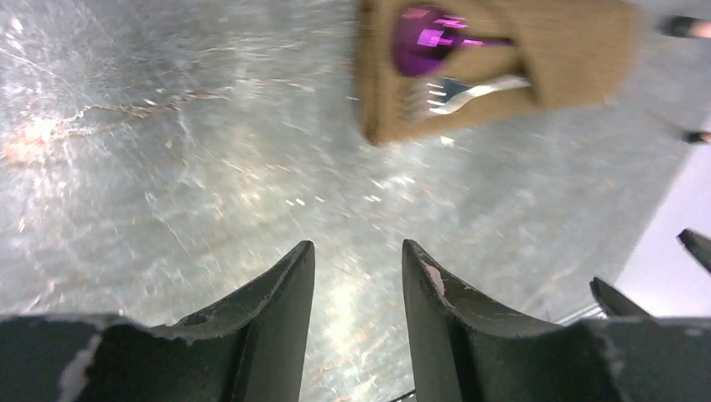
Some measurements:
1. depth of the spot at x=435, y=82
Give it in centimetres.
22.5 cm
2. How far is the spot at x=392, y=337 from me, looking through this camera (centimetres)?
37.4 cm
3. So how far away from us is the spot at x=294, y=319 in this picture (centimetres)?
9.7 cm
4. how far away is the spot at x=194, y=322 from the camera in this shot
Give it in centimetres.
7.1 cm
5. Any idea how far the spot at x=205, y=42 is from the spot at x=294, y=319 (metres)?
0.138 m
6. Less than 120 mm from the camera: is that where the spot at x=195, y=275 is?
No
